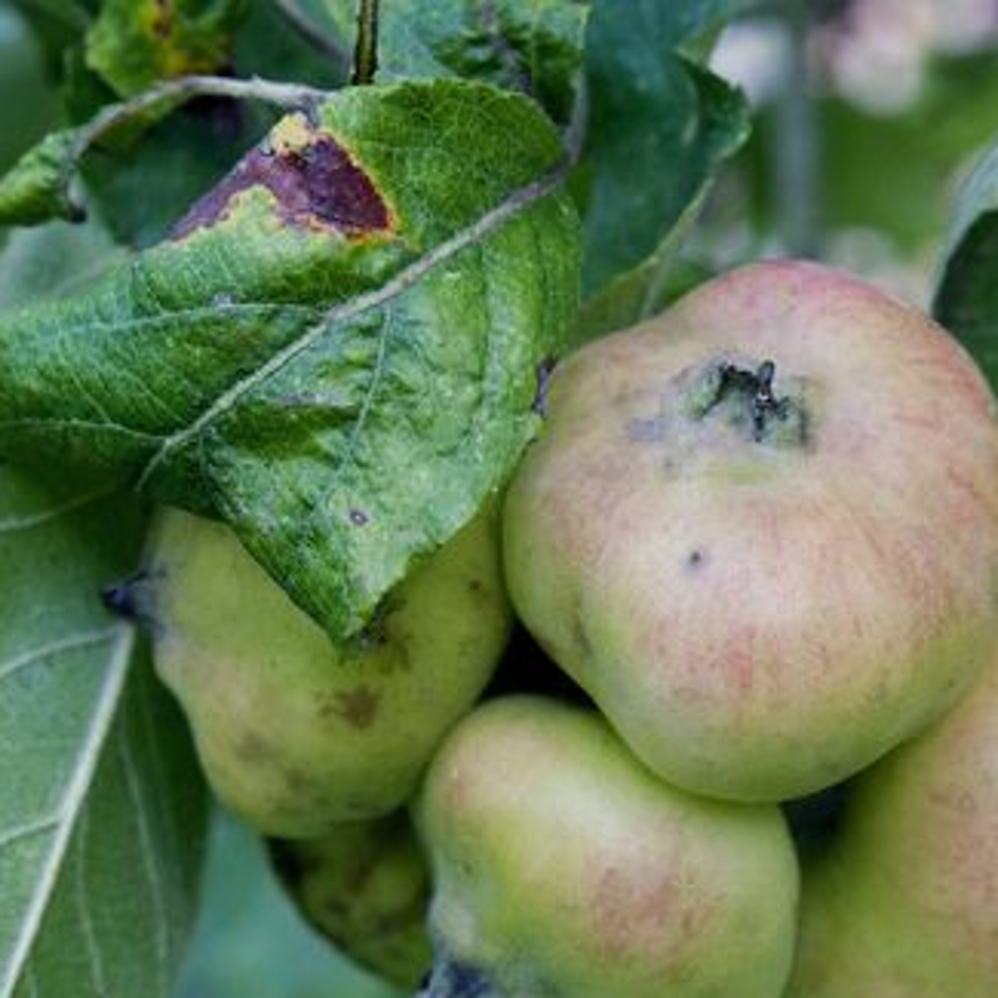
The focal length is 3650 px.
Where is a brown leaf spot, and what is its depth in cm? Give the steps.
Location: (299, 185)
Edge pixels: (201, 198), (376, 188)
Apparent span = sqrt((376 - 201)^2 + (198 - 188)^2) = 175 px
Physical span: about 1.7 cm
Distance from the camera = focal length * physical span / apparent span = 3650 * 1.7 / 175 = 35.5 cm
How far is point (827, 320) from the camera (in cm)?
37.3
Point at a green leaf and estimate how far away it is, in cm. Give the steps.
Location: (314, 339)
Edge pixels: (50, 468), (566, 204)
Apparent span = sqrt((566 - 50)^2 + (468 - 204)^2) = 580 px
Physical span: about 5.6 cm
Distance from the camera = focal length * physical span / apparent span = 3650 * 5.6 / 580 = 35.2 cm
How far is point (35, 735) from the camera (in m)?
0.396
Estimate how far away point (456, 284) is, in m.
0.359
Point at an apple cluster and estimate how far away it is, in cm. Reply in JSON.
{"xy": [720, 704], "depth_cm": 34.8}
